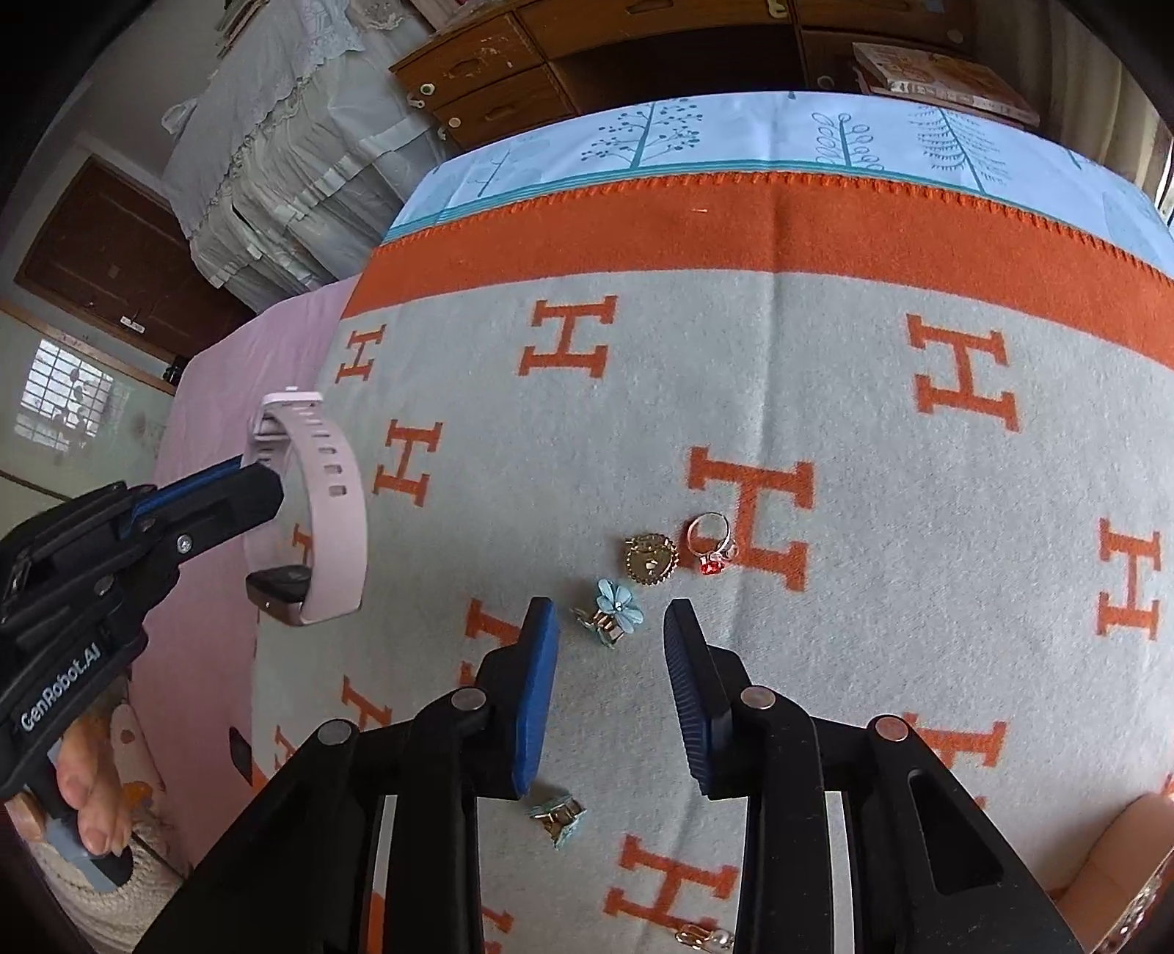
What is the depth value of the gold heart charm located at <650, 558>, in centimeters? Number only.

16

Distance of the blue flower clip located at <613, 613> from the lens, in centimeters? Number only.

15

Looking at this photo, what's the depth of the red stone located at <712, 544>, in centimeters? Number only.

15

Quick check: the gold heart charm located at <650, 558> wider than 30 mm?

No.

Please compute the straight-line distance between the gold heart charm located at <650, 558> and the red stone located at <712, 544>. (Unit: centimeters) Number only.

2

